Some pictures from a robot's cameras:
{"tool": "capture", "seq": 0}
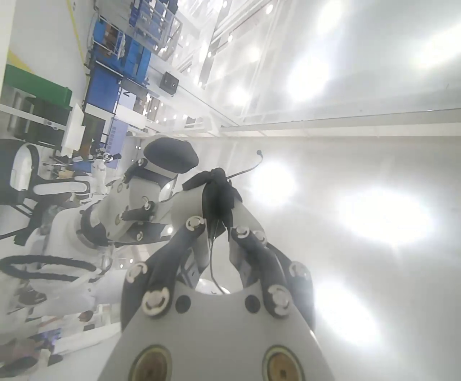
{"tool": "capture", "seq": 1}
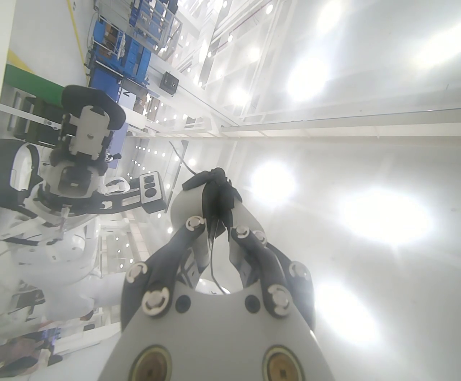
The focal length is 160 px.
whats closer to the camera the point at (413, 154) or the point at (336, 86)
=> The point at (413, 154)
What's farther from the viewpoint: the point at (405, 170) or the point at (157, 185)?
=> The point at (405, 170)
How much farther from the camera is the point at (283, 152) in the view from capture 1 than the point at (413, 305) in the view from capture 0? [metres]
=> 1.55 m
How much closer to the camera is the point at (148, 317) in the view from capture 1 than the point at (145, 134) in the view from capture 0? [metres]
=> 6.25 m
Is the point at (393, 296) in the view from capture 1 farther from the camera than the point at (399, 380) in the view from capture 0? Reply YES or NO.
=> YES
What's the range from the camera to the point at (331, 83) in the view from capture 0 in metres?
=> 2.20 m
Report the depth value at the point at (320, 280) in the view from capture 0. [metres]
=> 1.89 m
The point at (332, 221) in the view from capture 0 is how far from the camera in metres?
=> 1.94 m
